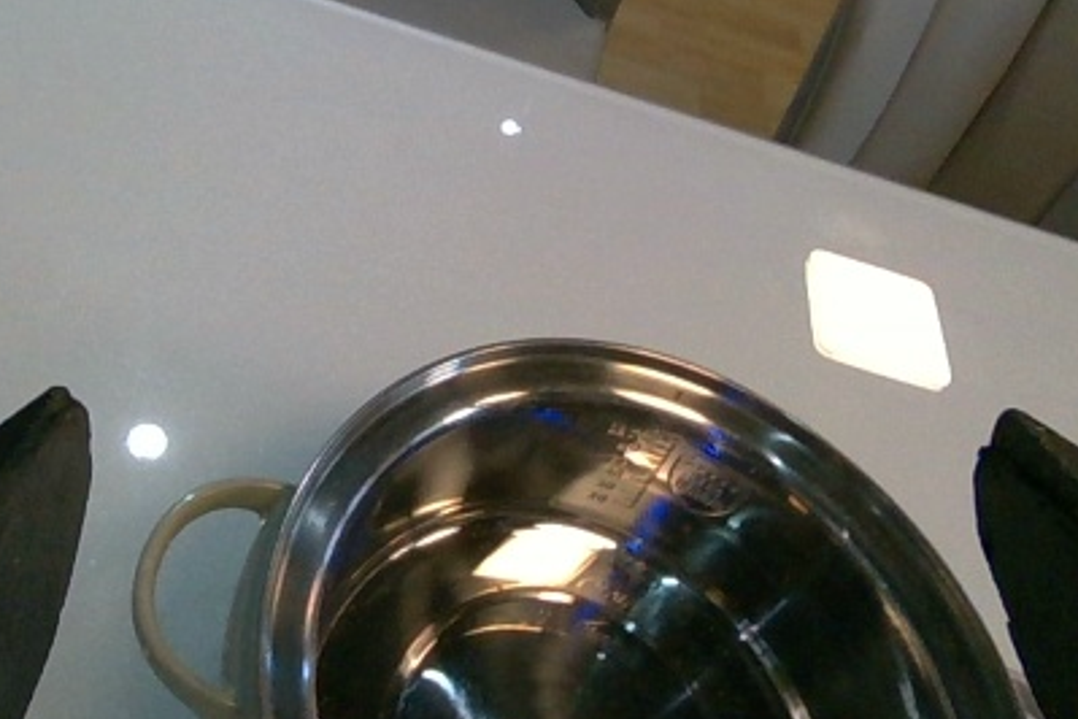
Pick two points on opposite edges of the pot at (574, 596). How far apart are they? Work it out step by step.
True size ≈ 27.6 cm
Edges: (136, 592), (957, 588)
Size in pixels = √((957 - 136)² + (592 - 588)²) = 821 px
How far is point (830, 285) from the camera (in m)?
0.702
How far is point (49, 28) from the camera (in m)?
0.700
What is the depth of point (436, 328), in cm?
58.9
